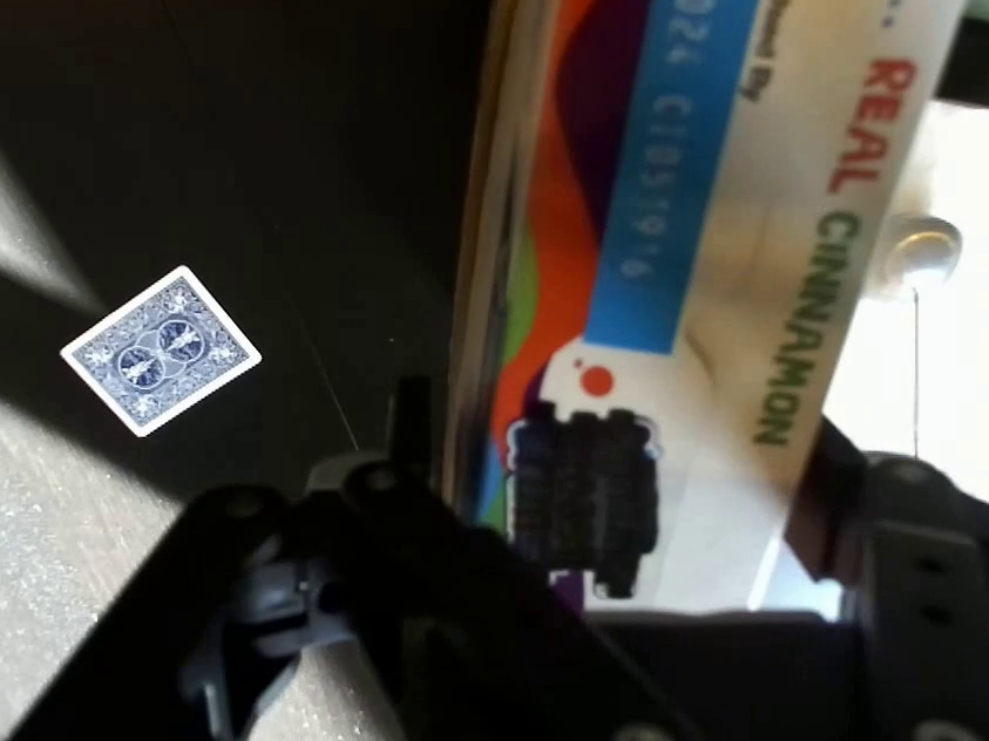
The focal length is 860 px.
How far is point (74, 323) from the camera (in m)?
0.448
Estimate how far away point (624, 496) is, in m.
0.133
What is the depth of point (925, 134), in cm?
30.2
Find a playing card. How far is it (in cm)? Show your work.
Location: (163, 352)
Edge pixels: (126, 304), (194, 402)
Size in the image = √((194 − 126)² + (402 − 304)²) = 119 px
True size ≈ 6.3 cm
Distance = focal length × true size / size in the image = 860 × 6.3 / 119 = 45.5 cm
